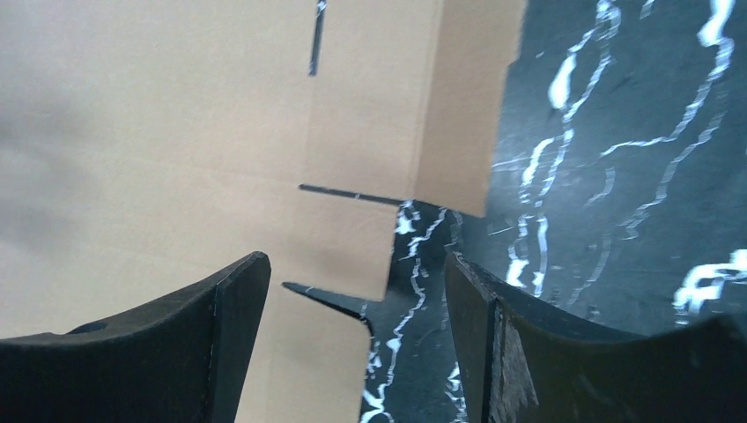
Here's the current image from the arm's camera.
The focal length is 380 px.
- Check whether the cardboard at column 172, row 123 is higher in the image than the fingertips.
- Yes.
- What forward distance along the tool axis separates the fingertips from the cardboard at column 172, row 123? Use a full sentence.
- Depth-wise, along the approach, the cardboard at column 172, row 123 lies in front of the fingers by 105 millimetres.
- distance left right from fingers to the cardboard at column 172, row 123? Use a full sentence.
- The left/right gap between the gripper fingers and the cardboard at column 172, row 123 measures 110 millimetres to the left.
